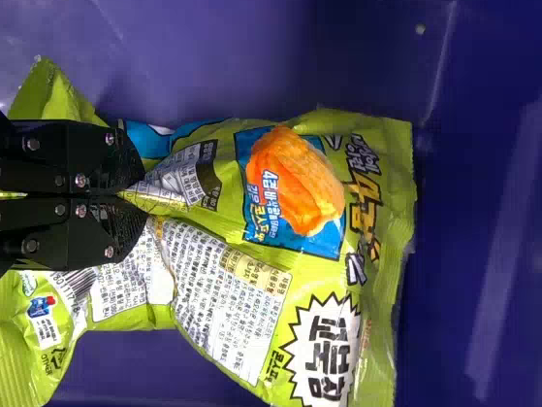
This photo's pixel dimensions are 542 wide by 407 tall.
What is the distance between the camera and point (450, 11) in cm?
25.3

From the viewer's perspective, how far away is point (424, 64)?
10.01 inches

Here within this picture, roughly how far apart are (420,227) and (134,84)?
0.665ft

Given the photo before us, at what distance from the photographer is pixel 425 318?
0.233 meters

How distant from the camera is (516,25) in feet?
0.667

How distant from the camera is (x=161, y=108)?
0.764 ft

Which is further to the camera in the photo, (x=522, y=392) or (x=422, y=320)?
(x=422, y=320)

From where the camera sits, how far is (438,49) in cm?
25.5

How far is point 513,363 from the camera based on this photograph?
0.174 metres

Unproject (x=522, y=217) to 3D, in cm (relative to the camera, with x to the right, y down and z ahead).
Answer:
(12.1, 0.7, 18.1)

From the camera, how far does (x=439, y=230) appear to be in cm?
23.4

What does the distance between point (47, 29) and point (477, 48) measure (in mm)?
258

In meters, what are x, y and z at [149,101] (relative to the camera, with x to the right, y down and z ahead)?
(-0.074, -0.062, 0.232)

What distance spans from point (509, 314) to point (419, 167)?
4.42 inches

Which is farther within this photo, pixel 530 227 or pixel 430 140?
pixel 430 140

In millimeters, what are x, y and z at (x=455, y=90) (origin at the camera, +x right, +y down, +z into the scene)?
(119, -73, 242)

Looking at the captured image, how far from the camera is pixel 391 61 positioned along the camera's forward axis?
25.0 cm

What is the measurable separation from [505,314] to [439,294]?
0.045m

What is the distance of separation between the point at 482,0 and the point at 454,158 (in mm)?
101
